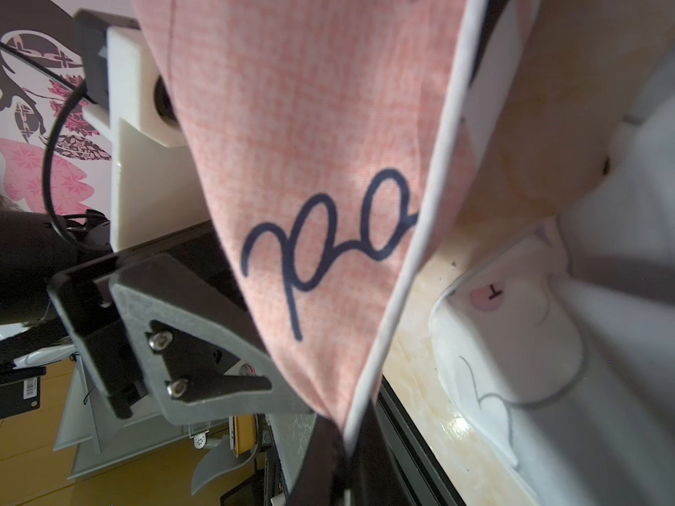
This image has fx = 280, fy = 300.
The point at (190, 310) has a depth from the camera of 98 millimeters.
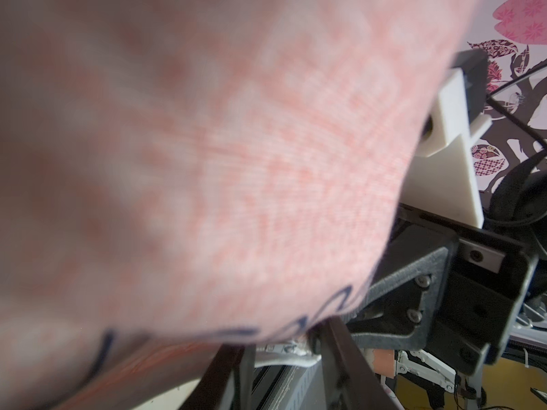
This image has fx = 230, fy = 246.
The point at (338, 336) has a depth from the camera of 78 millimeters.
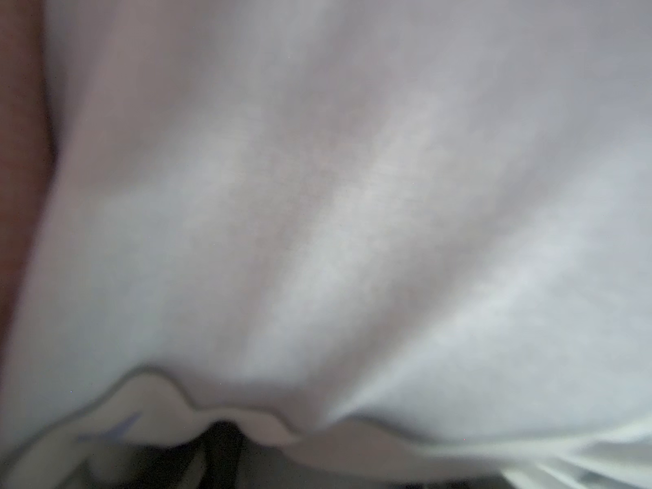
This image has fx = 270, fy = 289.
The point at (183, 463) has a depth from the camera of 74 millimeters.
